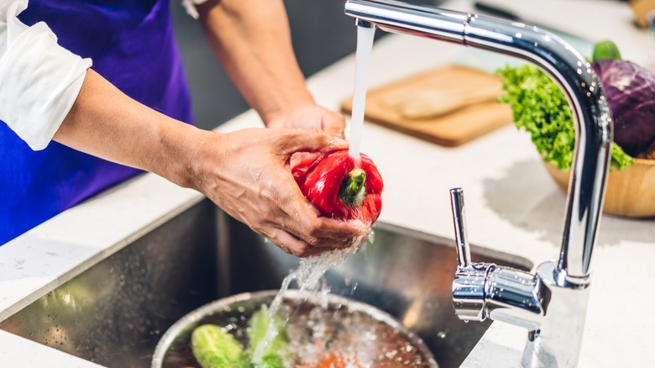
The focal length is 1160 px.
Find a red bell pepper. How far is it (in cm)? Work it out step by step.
Location: (342, 186)
Edge pixels: (294, 166), (381, 202)
Size in the image = √((381 - 294)² + (202 - 166)²) = 94 px
True size ≈ 8.9 cm
Depth = focal length · true size / size in the image = 1160 · 8.9 / 94 = 109.8 cm
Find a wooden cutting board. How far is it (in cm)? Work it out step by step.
Location: (438, 105)
Edge pixels: (341, 107), (507, 105)
Size in the image = √((507 - 341)² + (107 - 105)²) = 166 px
True size ≈ 22.8 cm
Depth = focal length · true size / size in the image = 1160 · 22.8 / 166 = 159.3 cm
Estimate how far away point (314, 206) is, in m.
1.085
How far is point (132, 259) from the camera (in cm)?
125.7
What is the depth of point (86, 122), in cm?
110.7
